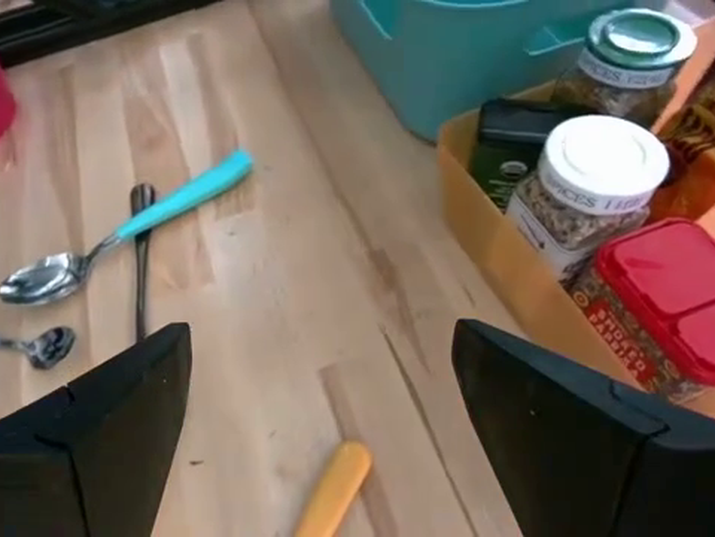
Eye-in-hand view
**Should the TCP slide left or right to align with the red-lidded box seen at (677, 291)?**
Right

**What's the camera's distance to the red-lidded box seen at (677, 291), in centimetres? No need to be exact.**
19 centimeters

